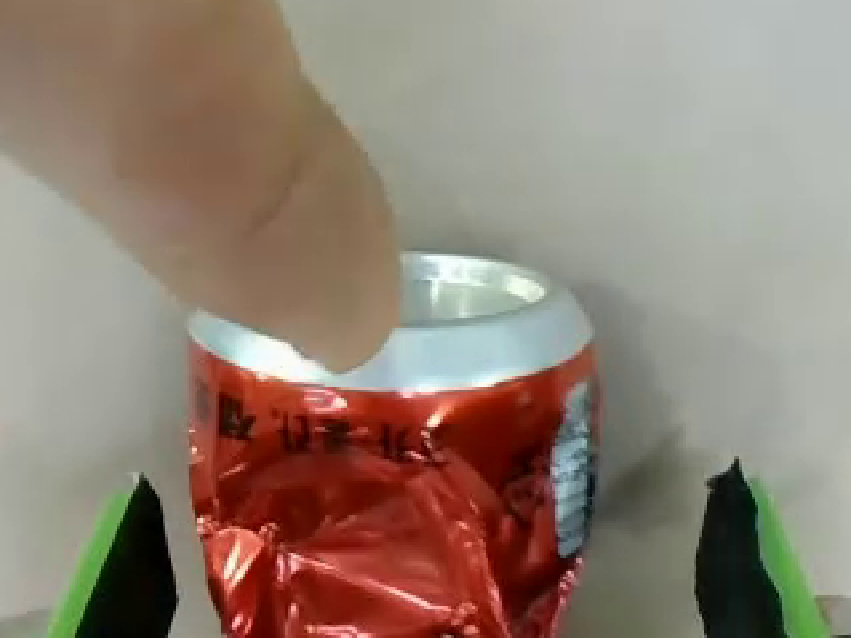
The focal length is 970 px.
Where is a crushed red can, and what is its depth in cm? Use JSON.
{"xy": [396, 511], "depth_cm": 11.0}
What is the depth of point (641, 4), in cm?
14.0
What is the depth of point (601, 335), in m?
0.149
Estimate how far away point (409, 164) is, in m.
0.146
